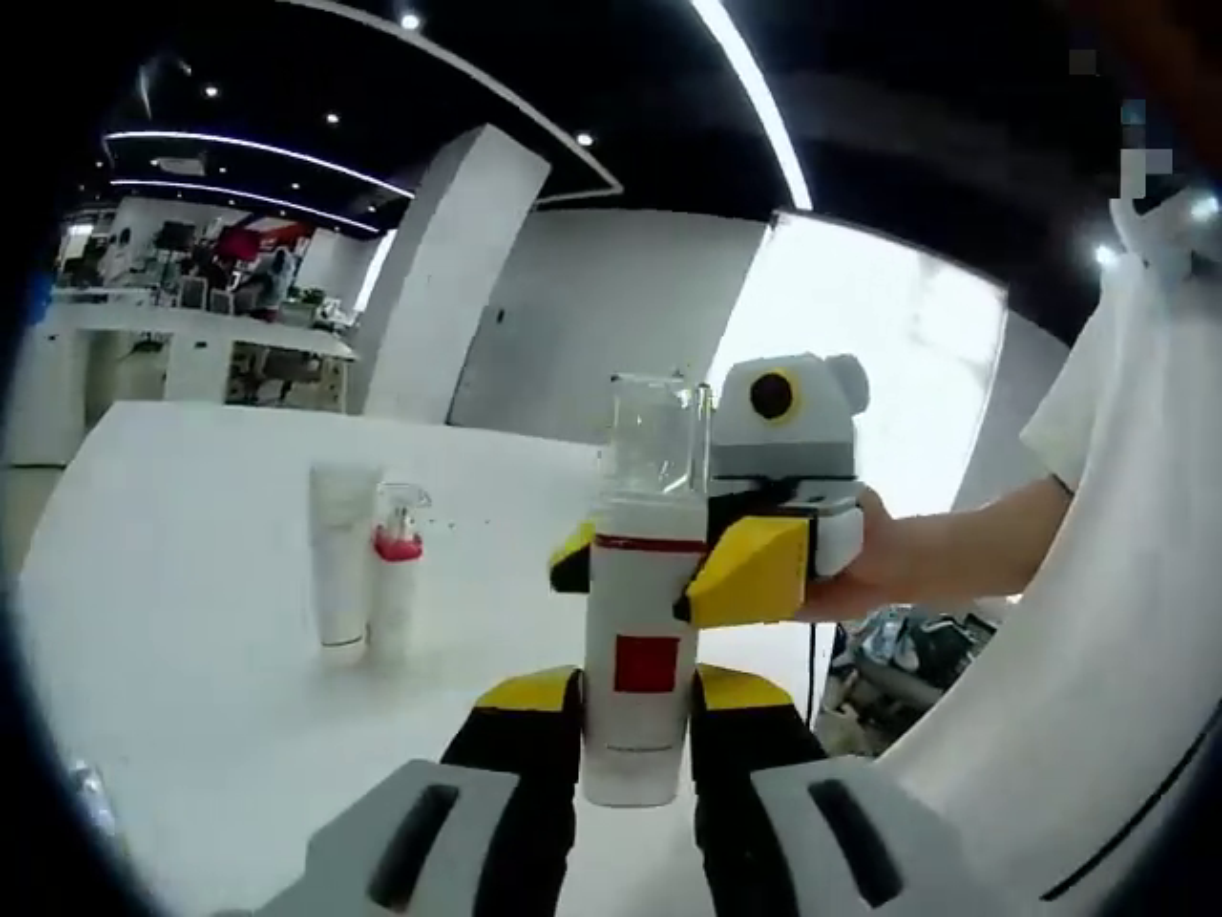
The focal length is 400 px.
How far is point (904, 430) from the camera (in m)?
1.91
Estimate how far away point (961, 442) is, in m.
1.73
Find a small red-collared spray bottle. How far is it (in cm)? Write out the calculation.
Location: (652, 516)
Endpoints: (591, 588), (680, 595)
Span in the image = sqrt((680 - 591)^2 + (595 - 588)^2) = 89 px
Physical span: about 2.1 cm
Depth = focal length * physical span / span in the image = 400 * 2.1 / 89 = 9.4 cm
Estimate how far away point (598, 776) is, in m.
0.09
